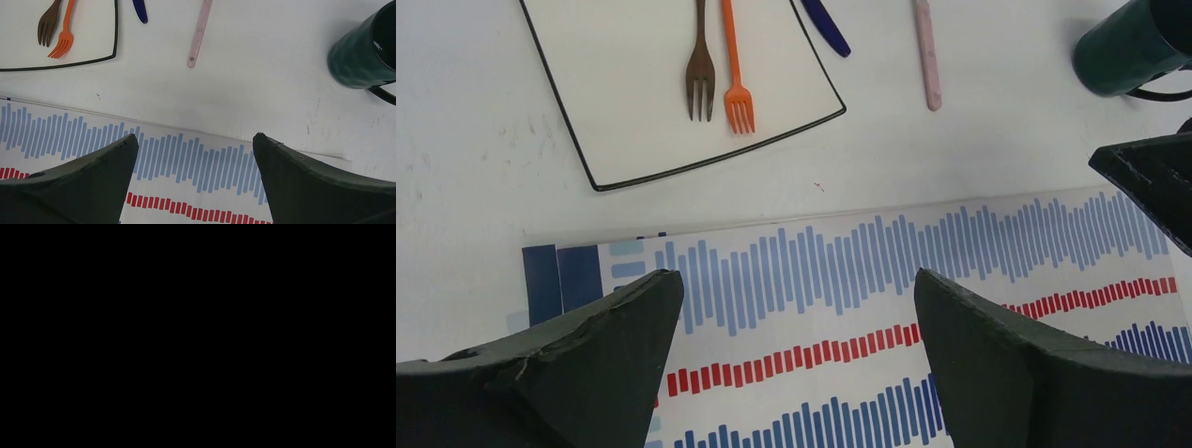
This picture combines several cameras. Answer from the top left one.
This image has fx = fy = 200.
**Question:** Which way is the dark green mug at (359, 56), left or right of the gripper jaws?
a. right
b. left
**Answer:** a

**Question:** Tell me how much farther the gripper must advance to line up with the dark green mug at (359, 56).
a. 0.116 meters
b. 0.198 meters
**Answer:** a

